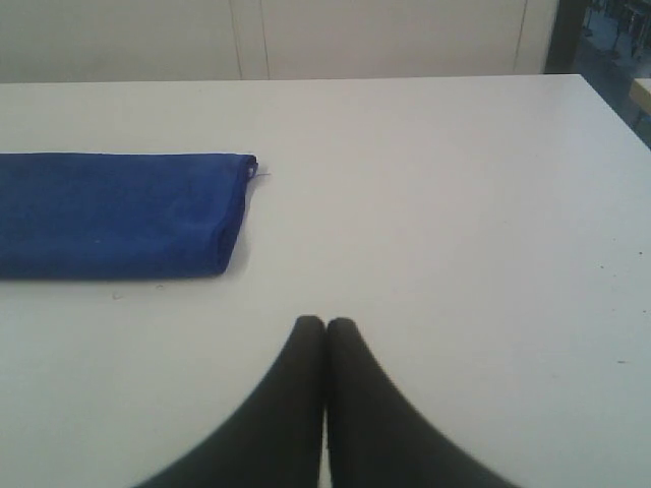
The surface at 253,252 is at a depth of 15.7 inches.
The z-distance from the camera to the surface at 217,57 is 37.9 inches.
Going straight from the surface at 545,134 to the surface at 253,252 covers 13.4 inches.
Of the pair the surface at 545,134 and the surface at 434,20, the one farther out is the surface at 434,20.
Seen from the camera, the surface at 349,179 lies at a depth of 18.9 inches.
